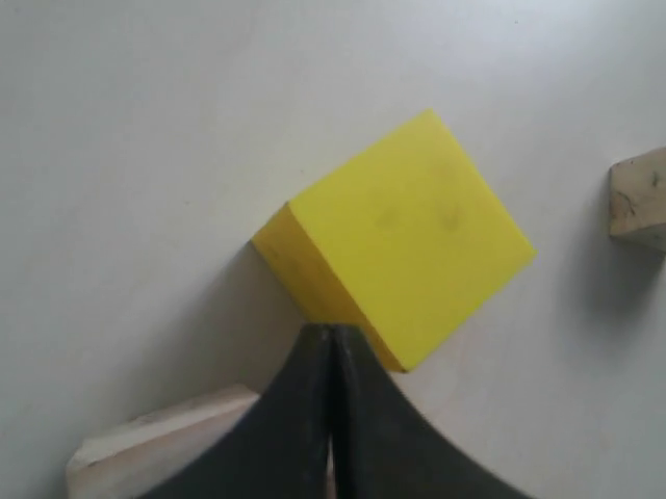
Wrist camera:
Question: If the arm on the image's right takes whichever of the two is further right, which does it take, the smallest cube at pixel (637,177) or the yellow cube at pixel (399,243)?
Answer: the smallest cube

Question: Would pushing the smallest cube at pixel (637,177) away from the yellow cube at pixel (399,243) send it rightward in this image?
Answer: yes

